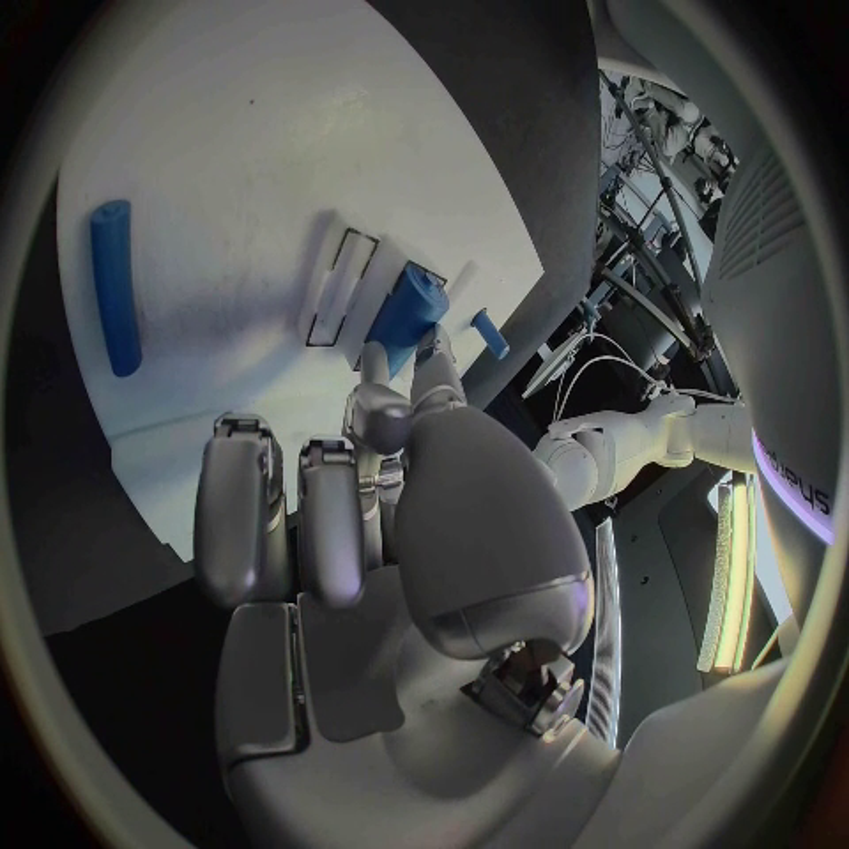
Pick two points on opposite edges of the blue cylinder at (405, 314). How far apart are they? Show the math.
Physical size ≈ 4.1 cm
Opposite edges: (383, 342), (435, 278)
Size in the image = √((435 − 383)² + (342 − 278)²) = 82 px
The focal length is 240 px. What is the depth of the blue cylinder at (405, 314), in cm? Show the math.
Depth = focal length × physical size / size in the image = 240 × 4.1 / 82 = 12.0 cm
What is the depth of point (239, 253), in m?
0.069
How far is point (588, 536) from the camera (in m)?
2.242
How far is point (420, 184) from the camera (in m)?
0.096
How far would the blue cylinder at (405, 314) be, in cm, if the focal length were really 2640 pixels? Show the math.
Depth = focal length × physical size / size in the image = 2640 × 4.1 / 82 = 132.0 cm
